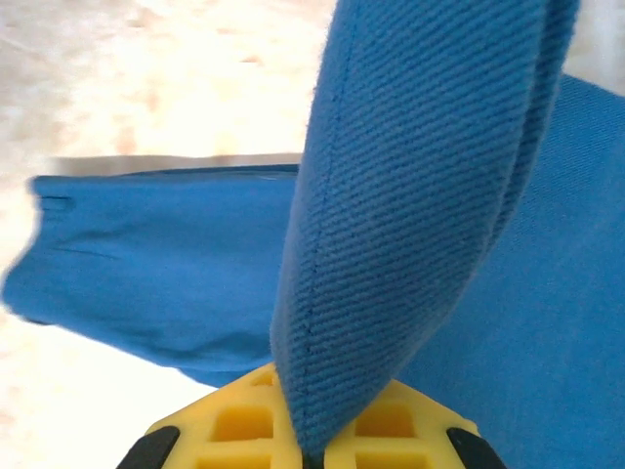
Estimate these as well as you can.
Relative to the camera, the point at (281, 73) sits at a depth of 39.1 centimetres.
Relative to the camera, the point at (131, 421) sits at a depth of 44.1 centimetres.
Relative to the camera, the point at (159, 268) sits at a depth of 41.8 centimetres.
Relative to the camera, the point at (66, 19) sits at a depth of 47.8 centimetres.
Relative to the camera, the point at (222, 17) sits at a depth of 41.2 centimetres.
